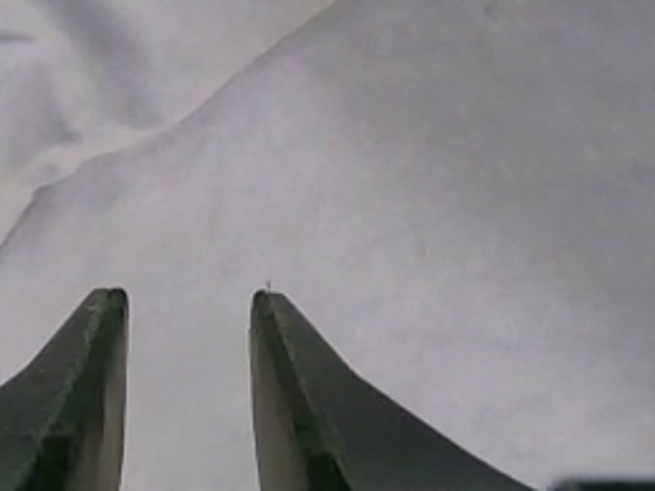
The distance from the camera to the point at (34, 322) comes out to 31 cm.
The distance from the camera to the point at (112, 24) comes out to 25 cm.
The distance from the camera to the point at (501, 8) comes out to 21 cm.
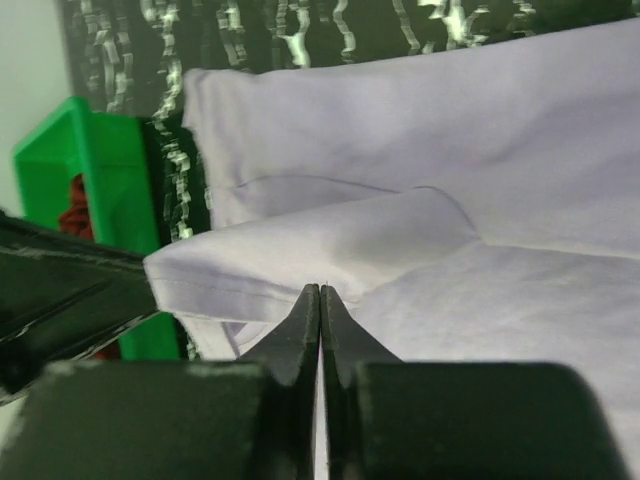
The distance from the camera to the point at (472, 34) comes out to 18 cm.
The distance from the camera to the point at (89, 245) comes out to 17 cm.
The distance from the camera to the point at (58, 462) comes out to 3 cm.
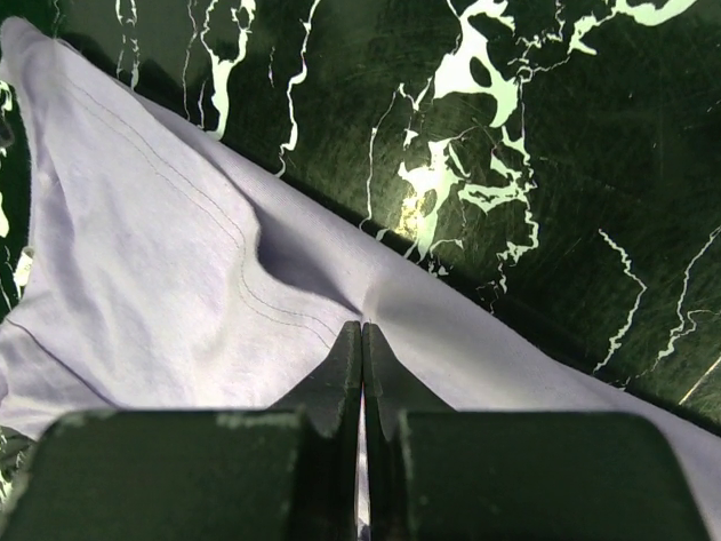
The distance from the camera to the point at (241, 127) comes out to 18 cm.
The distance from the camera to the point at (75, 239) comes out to 23 cm.
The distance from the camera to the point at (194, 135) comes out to 18 cm.
